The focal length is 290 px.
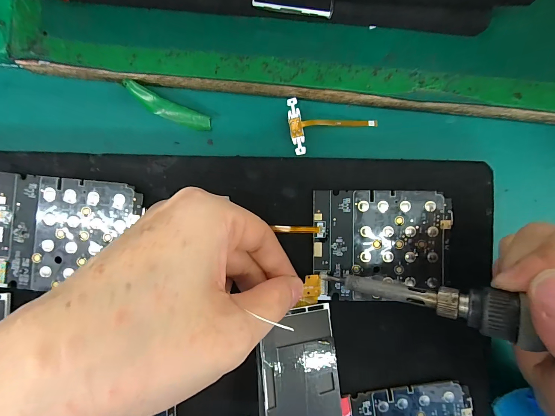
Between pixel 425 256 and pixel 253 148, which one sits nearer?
pixel 425 256

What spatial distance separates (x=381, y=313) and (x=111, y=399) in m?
0.141

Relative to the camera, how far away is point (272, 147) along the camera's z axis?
192 millimetres

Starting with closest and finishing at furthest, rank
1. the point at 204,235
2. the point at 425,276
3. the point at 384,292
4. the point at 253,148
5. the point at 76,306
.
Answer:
the point at 76,306
the point at 204,235
the point at 384,292
the point at 425,276
the point at 253,148

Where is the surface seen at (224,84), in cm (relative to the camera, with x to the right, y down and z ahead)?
(-3.2, -7.5, 17.8)

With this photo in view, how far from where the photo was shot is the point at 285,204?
0.170m

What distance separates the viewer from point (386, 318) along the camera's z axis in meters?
0.174

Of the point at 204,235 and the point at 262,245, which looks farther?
the point at 262,245

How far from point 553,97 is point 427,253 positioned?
12.3cm

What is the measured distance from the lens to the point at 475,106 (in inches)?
7.02

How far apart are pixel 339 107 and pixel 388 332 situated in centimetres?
14.2

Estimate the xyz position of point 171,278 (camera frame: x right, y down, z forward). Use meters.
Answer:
(-0.037, 0.024, 0.101)

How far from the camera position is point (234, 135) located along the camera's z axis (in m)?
0.192

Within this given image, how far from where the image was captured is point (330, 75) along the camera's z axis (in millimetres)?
173

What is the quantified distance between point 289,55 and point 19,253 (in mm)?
188

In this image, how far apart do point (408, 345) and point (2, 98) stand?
311 millimetres

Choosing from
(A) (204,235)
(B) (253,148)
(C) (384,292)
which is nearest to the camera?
(A) (204,235)

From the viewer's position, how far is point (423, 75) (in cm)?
17.5

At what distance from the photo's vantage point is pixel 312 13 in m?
0.163

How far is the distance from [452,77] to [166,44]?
0.556 ft

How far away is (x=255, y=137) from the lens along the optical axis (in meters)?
0.192

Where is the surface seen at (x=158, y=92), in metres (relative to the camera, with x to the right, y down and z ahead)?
(-0.075, -0.073, 0.185)

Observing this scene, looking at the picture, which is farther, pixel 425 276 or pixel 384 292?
pixel 425 276
